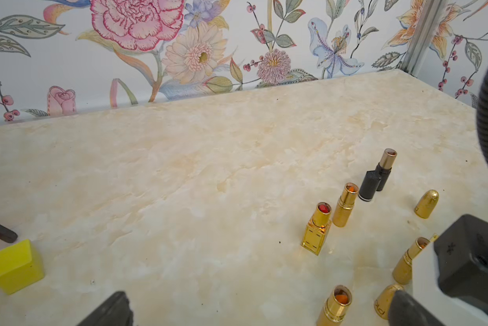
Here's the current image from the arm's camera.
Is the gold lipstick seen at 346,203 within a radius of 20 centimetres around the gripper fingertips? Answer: no
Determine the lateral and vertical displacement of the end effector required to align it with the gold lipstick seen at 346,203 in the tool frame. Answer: 10.6 centimetres right and 10.6 centimetres down
